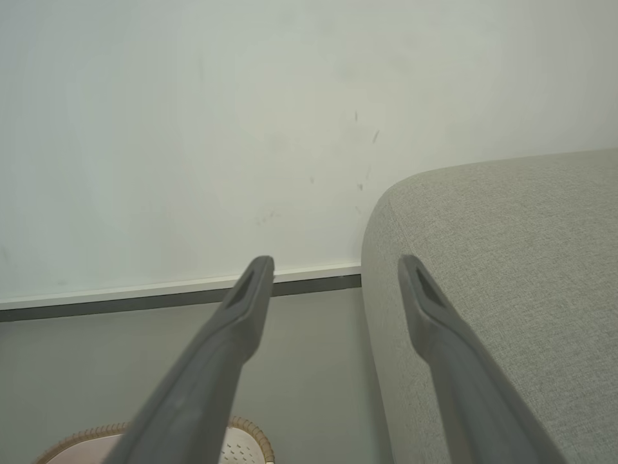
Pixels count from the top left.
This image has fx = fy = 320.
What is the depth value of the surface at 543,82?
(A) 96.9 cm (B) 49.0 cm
B
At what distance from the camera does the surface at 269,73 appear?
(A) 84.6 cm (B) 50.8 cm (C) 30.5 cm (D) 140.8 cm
B
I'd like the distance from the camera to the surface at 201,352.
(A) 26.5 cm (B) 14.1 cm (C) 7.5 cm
C
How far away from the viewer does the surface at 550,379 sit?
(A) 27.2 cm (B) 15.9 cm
B
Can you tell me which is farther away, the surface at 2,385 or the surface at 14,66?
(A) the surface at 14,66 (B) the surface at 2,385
B
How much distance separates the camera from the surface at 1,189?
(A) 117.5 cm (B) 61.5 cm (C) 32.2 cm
B
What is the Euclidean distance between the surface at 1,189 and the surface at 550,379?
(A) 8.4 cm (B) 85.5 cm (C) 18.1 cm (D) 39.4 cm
B
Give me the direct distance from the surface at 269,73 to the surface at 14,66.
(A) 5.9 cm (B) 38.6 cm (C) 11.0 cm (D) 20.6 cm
B
